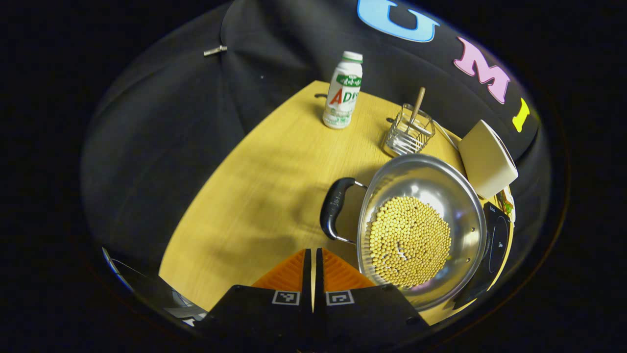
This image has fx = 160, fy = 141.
Input: Which lies at the greater depth: point x=283, y=142 or point x=293, y=282?
Output: point x=283, y=142
Input: Less than 20 inches between the lens and point x=407, y=198? Yes or no?
Output: yes
Input: Which is at a greater distance from the camera, point x=270, y=150 or point x=284, y=245?
Output: point x=270, y=150
